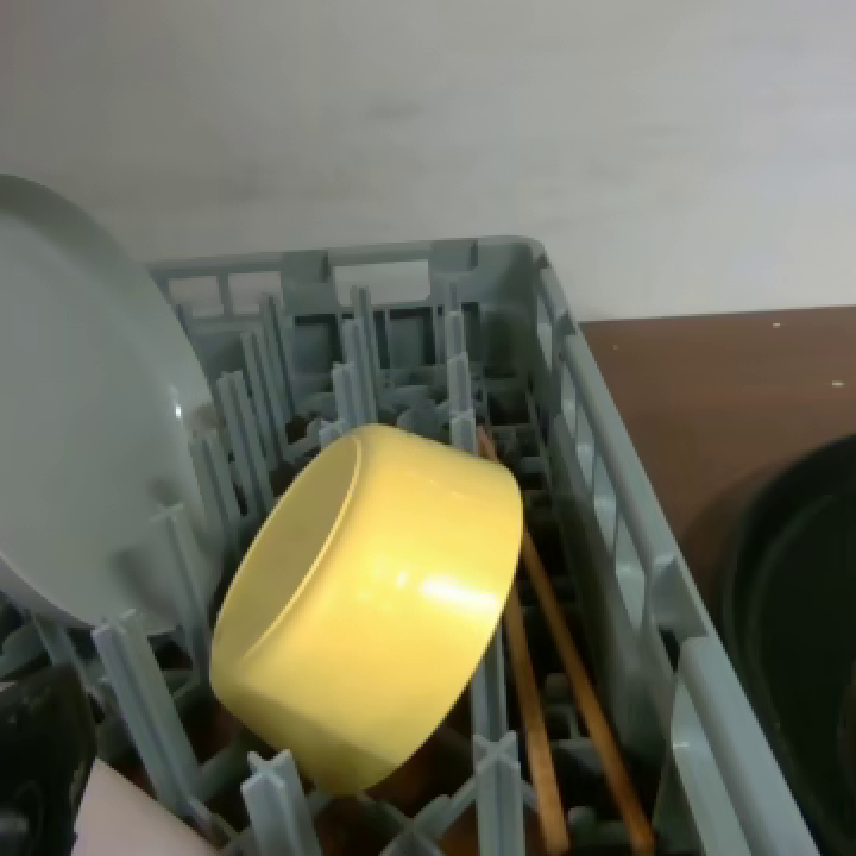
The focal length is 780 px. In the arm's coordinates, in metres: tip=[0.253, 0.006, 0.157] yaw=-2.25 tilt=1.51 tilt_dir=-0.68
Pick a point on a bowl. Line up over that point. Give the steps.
Bowl: at (376, 593)
Spot straight below the gripper: below the image
Offset right in the image ≈ -0.027 m
Offset up in the image ≈ 0.085 m
Image right, in the arm's axes = (cos(yaw), sin(yaw)) = (cos(-2.25), sin(-2.25)) = (-0.628, -0.778)
Image up, in the arm's axes = (-sin(yaw), cos(yaw)) = (0.778, -0.628)
Move = offset right · image right + offset up · image up = -0.027 · (-0.628, -0.778) + 0.085 · (0.778, -0.628) = (0.083, -0.032) m
Target = tip + move = (0.253, 0.006) + (0.083, -0.032) = (0.336, -0.026) m
Distance to move = √(0.083² + (-0.032)²) = 0.089 m
Already lined up (within 0.02 m)? 0.089 ≥ 0.02, so no
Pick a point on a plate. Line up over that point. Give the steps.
Plate: at (22, 407)
Spot straight below the gripper: below the image
Offset right in the image ≈ -0.171 m
Offset up in the image ≈ 0.187 m
Image right, in the arm's axes = (cos(yaw), sin(yaw)) = (cos(-2.25), sin(-2.25)) = (-0.628, -0.778)
Image up, in the arm's axes = (-sin(yaw), cos(yaw)) = (0.778, -0.628)
Move = offset right · image right + offset up · image up = -0.171 · (-0.628, -0.778) + 0.187 · (0.778, -0.628) = (0.253, 0.016) m
Target = tip + move = (0.253, 0.006) + (0.253, 0.016) = (0.506, 0.022) m
Distance to move = √(0.253² + 0.016²) = 0.254 m
Already lined up (within 0.02 m)? 0.254 ≥ 0.02, so no
